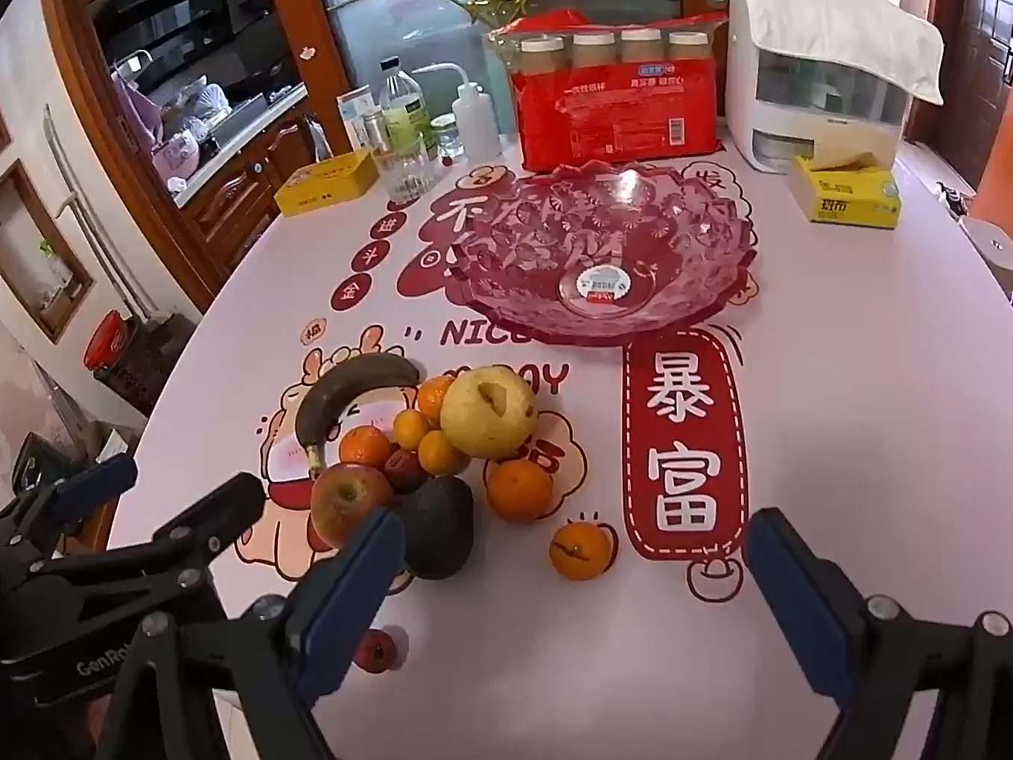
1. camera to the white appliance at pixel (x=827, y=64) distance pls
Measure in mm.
Estimated at 407 mm.
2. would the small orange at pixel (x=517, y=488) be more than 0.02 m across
yes
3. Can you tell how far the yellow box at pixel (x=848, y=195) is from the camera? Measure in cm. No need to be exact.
Roughly 45 cm from the viewpoint.
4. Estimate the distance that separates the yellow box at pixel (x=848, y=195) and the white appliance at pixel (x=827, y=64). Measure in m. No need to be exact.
Around 0.18 m.
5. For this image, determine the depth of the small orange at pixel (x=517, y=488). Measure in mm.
The camera is 300 mm from the small orange at pixel (x=517, y=488).
